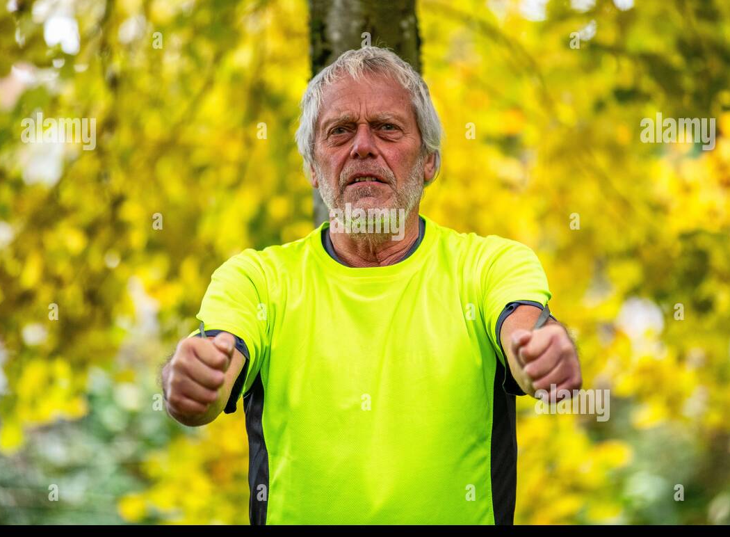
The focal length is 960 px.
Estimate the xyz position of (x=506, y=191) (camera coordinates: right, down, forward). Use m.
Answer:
(0.89, -0.48, 6.04)

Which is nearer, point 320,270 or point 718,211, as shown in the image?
point 320,270

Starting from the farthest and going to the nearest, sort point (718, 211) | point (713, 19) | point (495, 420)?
point (718, 211), point (713, 19), point (495, 420)

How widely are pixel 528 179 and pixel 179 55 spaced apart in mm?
2347

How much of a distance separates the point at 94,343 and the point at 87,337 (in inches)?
2.4

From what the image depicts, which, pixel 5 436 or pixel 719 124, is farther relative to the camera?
pixel 719 124

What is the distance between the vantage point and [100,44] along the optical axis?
4531 millimetres

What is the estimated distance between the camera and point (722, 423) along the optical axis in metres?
5.93

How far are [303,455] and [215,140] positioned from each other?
3419 mm

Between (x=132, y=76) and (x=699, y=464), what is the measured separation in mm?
9870

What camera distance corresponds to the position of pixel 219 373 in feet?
6.10

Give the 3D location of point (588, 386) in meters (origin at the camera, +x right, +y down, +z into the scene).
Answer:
(1.34, 0.71, 5.76)

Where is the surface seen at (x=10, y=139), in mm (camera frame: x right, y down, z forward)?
(-1683, -612, 4546)

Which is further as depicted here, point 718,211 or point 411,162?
point 718,211

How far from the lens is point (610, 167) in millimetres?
5177

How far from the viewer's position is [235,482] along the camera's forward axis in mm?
6292

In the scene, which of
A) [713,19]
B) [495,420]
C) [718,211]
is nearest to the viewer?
[495,420]

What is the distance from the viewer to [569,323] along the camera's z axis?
5761 mm

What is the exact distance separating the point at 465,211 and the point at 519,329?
3650 millimetres

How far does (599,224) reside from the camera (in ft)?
17.6

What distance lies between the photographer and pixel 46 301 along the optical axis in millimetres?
4678

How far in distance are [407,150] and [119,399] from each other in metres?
9.82

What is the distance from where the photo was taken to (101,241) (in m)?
4.70
